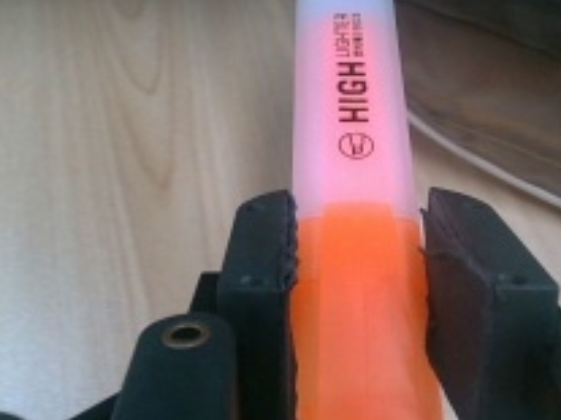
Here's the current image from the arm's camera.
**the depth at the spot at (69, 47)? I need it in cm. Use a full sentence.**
The camera depth at the spot at (69, 47) is 21.9 cm.

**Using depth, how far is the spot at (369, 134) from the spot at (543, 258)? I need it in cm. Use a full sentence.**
The spot at (543, 258) lies at a distance from the spot at (369, 134) of about 8.6 cm.

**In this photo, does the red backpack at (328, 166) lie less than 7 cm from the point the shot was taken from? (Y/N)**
I don't see the red backpack anywhere in the frame.

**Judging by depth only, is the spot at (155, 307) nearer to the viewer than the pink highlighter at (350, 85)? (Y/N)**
N

